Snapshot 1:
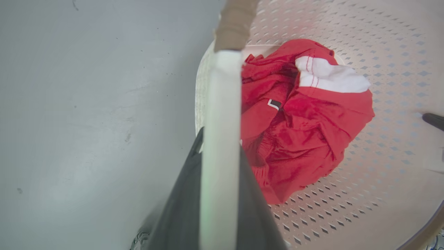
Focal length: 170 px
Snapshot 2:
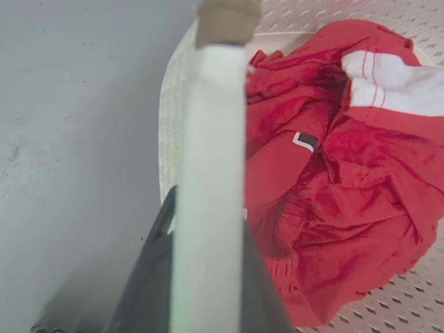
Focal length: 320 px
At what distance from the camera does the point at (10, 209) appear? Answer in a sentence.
The z-distance from the camera to the point at (10, 209) is 353 mm.
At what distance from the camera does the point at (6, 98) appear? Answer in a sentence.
Relative to the camera, the point at (6, 98) sits at a depth of 346 mm.
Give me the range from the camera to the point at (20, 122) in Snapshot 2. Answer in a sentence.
The point at (20, 122) in Snapshot 2 lies at roughly 350 mm from the camera.
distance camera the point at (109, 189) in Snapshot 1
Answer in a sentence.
Seen from the camera, the point at (109, 189) in Snapshot 1 lies at a depth of 352 mm.
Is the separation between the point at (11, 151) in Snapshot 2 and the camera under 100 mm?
Nope.
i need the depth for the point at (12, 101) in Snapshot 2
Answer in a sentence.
The camera sees the point at (12, 101) in Snapshot 2 at a depth of 347 mm.
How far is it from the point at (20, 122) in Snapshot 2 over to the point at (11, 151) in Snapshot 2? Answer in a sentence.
distance from the point at (20, 122) in Snapshot 2 to the point at (11, 151) in Snapshot 2 is roughly 35 mm
